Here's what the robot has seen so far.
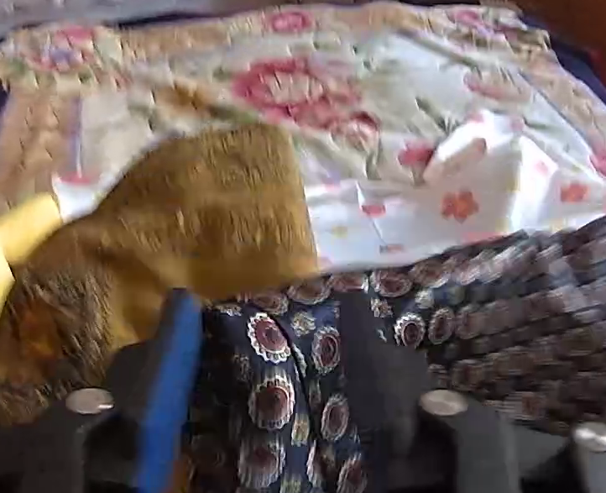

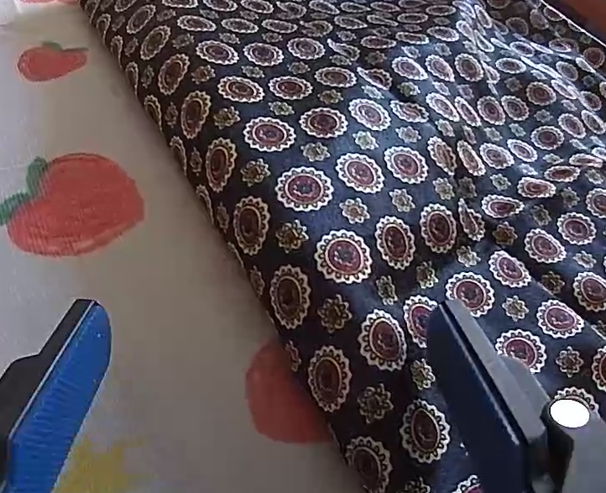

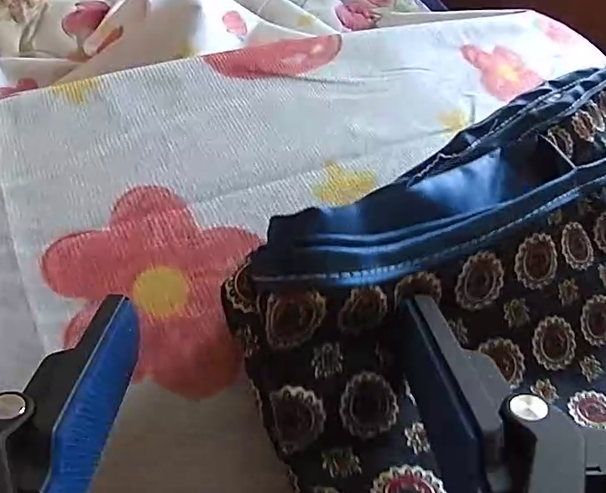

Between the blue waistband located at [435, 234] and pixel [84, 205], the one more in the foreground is the blue waistband located at [435, 234].
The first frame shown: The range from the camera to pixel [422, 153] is 0.874 m.
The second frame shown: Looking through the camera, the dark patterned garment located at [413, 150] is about 0.174 m away.
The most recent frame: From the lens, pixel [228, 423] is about 0.126 m away.
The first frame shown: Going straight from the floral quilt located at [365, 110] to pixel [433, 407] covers 0.935 m.
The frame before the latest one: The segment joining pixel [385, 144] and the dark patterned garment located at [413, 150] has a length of 0.011 m.
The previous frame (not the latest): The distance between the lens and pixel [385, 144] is 0.171 m.
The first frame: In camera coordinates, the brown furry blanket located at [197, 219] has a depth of 0.275 m.
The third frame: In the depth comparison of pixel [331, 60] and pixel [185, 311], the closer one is pixel [185, 311].
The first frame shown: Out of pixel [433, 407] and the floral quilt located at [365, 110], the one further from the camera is the floral quilt located at [365, 110].
